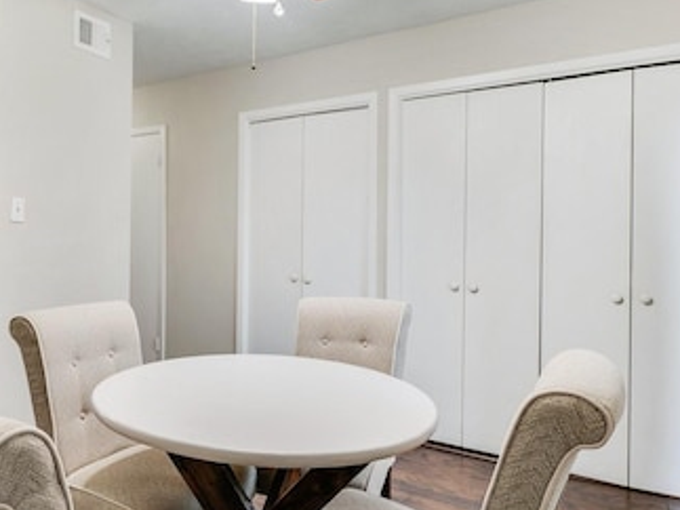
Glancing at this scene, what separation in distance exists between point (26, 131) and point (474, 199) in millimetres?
2263

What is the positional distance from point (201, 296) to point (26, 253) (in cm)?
178

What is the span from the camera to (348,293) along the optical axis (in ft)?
11.9

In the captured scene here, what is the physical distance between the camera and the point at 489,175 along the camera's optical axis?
129 inches

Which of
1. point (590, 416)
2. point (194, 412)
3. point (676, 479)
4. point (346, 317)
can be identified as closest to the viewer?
point (590, 416)

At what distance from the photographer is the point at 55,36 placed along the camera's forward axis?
2.60m

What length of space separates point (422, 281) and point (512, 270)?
0.47 m

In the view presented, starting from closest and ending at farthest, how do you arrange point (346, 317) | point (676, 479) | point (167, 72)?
point (346, 317) < point (676, 479) < point (167, 72)

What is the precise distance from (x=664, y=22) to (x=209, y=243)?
279 centimetres

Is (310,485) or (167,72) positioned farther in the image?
(167,72)

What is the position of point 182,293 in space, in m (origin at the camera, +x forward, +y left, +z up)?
(4.25, 1.17, -0.28)

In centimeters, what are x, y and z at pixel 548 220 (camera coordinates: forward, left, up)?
(317, -98, 18)

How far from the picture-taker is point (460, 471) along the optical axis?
3131 mm

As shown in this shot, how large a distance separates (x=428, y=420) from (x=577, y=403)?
1.66 feet

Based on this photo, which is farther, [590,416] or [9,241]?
[9,241]

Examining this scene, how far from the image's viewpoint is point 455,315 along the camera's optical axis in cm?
338

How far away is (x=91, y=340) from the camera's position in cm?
187

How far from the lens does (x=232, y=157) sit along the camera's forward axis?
4017 mm

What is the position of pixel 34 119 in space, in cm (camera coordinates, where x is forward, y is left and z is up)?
(249, 138, 62)

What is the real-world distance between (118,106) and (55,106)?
435mm

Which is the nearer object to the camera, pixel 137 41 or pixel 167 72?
pixel 137 41

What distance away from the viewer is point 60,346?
68.1 inches

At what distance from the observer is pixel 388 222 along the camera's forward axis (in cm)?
348
